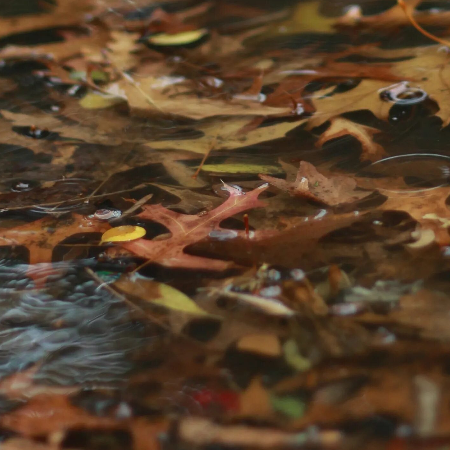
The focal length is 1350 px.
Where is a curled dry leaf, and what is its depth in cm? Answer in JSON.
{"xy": [318, 186], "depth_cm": 80.3}
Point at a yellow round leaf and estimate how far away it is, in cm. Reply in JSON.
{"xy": [176, 37], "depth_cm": 96.5}
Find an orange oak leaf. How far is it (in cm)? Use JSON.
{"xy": [190, 230], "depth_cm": 78.6}
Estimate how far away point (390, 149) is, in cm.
82.8
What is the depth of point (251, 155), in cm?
83.7
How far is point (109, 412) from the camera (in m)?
0.701
